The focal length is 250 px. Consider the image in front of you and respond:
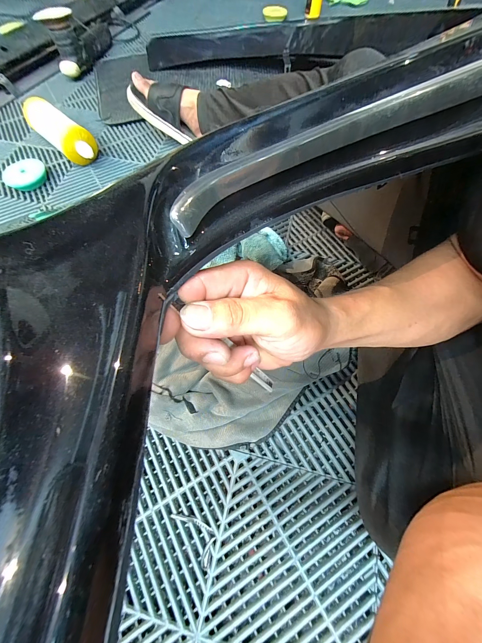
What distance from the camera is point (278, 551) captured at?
0.32 metres

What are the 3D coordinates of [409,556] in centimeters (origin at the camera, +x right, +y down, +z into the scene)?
(10.5, 14.7, 15.5)

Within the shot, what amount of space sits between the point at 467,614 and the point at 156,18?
5.674 feet

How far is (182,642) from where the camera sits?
285 millimetres

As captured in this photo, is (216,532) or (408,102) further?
(216,532)

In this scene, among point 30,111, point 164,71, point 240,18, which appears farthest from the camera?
point 240,18

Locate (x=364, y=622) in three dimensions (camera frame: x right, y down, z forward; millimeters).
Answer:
(145, 353, 290)

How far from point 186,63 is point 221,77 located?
0.435ft

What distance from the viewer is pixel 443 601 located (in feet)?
0.41

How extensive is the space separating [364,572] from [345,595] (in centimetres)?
3.5

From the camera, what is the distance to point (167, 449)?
376mm

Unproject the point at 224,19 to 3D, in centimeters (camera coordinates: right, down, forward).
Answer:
(-7.3, -131.7, 107.9)

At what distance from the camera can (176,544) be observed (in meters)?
0.33

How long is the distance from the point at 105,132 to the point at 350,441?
96.0 centimetres

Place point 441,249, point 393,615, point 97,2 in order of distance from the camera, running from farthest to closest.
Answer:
point 97,2, point 441,249, point 393,615

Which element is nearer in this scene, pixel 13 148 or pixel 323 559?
pixel 323 559

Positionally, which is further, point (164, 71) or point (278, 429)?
point (164, 71)

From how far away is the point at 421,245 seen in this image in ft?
1.09

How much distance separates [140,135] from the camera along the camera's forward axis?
699mm

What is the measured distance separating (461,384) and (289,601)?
0.33 metres

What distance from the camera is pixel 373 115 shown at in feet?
0.55

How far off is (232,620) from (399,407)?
1.055 feet

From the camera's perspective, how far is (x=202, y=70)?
81.9 cm
